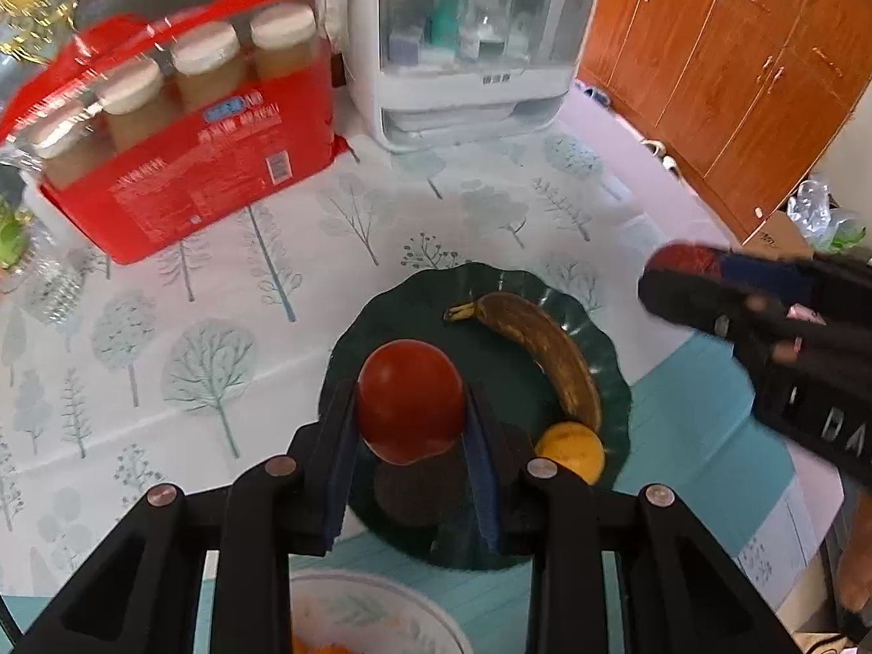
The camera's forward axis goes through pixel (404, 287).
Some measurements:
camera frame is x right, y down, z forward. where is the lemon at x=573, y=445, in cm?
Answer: (11.3, 10.2, 23.5)
